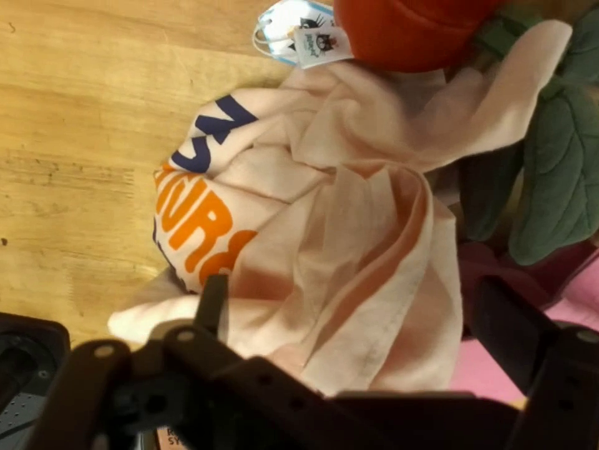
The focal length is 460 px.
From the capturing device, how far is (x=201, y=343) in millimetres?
110

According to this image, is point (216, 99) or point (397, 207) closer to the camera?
point (397, 207)

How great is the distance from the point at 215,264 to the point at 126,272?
13.3cm

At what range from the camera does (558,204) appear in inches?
7.89

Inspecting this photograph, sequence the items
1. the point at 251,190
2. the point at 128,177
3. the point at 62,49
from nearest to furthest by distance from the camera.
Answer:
1. the point at 251,190
2. the point at 62,49
3. the point at 128,177

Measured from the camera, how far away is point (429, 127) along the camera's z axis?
205 millimetres

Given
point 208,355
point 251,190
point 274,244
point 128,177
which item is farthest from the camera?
point 128,177

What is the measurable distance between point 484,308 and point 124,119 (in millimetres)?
231

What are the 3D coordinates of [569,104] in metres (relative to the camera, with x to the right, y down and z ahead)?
(0.107, -0.048, 0.191)

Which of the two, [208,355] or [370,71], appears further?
[370,71]

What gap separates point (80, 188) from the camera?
303mm

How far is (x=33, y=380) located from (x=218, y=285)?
1.063ft

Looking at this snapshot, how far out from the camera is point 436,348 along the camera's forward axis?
170 mm

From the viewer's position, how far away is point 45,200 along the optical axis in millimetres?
309

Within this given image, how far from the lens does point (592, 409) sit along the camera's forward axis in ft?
0.29

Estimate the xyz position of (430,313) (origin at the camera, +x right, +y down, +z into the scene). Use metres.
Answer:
(0.048, 0.033, 0.174)

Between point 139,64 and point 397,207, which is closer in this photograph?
point 397,207

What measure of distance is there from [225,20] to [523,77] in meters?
0.16

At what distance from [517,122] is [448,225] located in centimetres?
4.4

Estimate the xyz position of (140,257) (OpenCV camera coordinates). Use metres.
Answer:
(-0.116, 0.024, 0.325)

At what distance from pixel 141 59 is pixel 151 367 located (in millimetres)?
211

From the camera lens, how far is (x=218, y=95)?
0.887 feet

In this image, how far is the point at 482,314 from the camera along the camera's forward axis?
0.516 feet
